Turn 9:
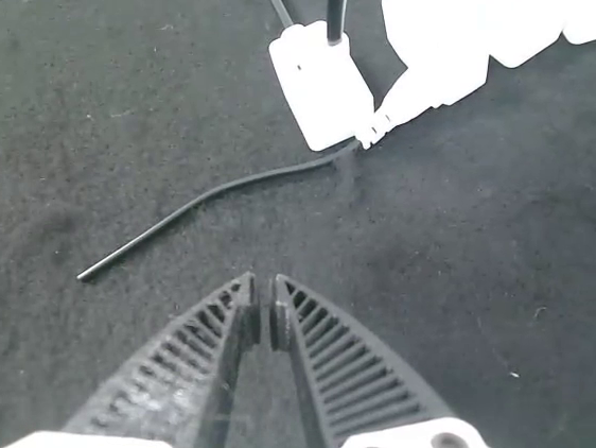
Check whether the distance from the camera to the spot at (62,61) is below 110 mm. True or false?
False.
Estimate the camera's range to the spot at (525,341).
About 161 mm.
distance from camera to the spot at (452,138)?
About 194 mm.
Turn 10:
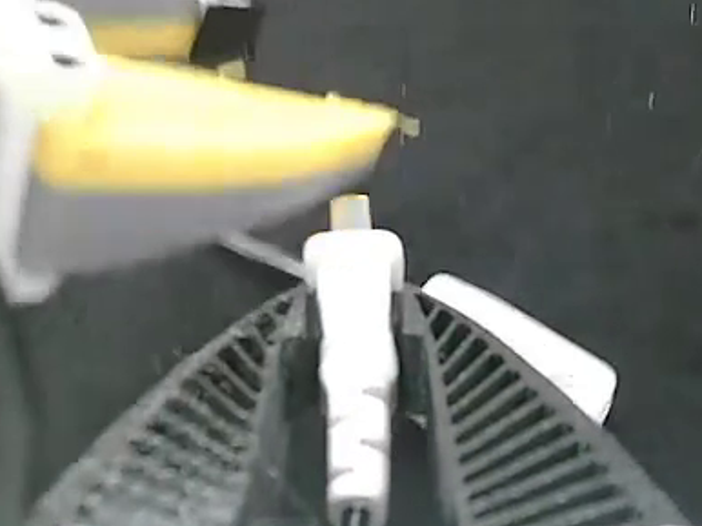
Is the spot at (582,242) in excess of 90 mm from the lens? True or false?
True.
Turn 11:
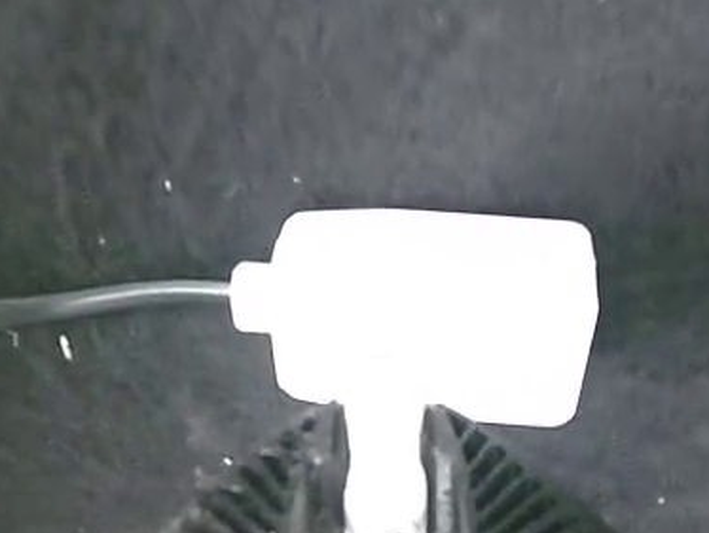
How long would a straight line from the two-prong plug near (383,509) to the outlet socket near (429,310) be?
About 29 mm.
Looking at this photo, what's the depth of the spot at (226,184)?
About 139 mm.
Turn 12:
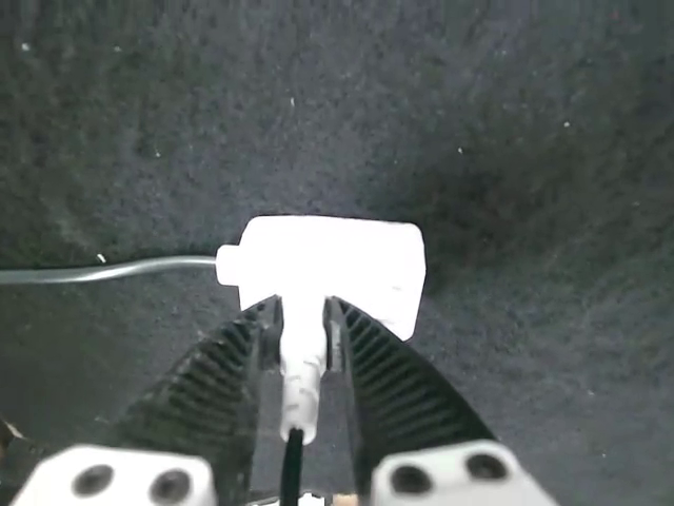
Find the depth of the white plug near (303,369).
About 118 mm.
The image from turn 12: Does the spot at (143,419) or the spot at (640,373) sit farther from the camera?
The spot at (640,373).
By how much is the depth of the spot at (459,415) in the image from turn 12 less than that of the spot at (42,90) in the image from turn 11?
46 mm.
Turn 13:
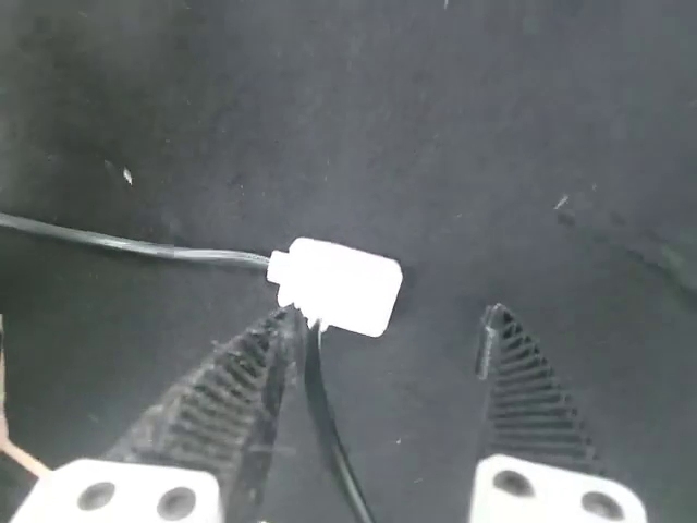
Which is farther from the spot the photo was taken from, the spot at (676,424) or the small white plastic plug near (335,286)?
The spot at (676,424).
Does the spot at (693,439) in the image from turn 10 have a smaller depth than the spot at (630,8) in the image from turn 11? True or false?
False.
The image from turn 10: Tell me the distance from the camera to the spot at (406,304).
About 124 mm.
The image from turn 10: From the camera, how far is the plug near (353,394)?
About 116 mm.
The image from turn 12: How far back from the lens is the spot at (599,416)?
About 178 mm.
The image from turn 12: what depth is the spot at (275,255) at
About 130 mm.
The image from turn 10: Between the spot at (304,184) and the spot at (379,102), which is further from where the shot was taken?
The spot at (379,102).
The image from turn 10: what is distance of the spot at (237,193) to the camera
About 117 mm.
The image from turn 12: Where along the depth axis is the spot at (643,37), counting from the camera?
About 97 mm.
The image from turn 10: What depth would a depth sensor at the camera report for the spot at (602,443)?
About 92 mm.
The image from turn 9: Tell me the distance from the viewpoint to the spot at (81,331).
About 188 mm.
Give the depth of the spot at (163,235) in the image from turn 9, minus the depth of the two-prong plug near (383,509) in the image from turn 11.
80 mm.
